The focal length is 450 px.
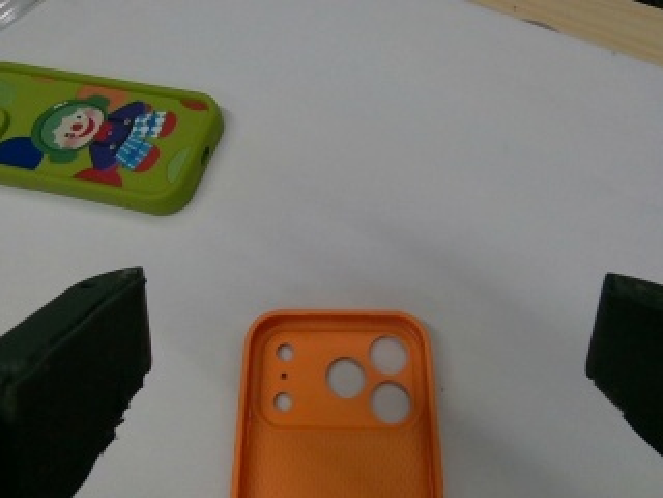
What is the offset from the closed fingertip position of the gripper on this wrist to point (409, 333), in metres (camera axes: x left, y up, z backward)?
(-0.027, -0.029, -0.081)

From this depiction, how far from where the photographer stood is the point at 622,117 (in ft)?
0.83

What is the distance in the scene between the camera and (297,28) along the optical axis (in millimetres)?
294

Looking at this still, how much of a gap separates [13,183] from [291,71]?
0.17 metres

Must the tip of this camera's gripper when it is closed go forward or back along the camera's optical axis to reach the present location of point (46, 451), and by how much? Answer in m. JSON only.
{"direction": "back", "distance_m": 0.055}

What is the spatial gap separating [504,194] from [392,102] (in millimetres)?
83

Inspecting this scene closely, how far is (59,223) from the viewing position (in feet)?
0.73

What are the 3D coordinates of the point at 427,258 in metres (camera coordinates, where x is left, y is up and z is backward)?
(-0.045, -0.004, -0.212)

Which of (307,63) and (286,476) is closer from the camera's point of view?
(286,476)

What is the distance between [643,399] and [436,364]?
11.4 centimetres

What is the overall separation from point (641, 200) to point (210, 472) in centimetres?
23.5

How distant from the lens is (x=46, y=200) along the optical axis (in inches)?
9.04

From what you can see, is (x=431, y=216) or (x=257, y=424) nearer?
(x=257, y=424)

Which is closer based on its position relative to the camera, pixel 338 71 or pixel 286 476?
pixel 286 476

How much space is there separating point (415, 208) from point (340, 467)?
0.403ft

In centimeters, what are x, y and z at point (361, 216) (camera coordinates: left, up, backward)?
(-1.5, 1.6, -22.4)

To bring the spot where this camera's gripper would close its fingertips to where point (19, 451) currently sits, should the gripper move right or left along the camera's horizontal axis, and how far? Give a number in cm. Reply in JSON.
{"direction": "left", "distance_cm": 4.4}

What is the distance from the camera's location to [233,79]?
0.27 meters

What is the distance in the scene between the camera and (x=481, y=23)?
0.962ft

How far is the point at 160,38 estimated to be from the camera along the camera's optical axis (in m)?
0.29

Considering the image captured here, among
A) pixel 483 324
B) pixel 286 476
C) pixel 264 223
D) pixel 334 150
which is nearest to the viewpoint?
pixel 286 476

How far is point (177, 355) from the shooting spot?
19.1 cm

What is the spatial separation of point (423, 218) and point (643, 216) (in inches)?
4.21

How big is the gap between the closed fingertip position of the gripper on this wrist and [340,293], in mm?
93

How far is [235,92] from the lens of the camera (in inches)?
10.47

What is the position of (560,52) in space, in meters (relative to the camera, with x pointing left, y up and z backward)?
(-0.141, 0.121, -0.279)

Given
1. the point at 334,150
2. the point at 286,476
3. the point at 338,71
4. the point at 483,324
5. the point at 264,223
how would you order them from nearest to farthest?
the point at 286,476 < the point at 483,324 < the point at 264,223 < the point at 334,150 < the point at 338,71
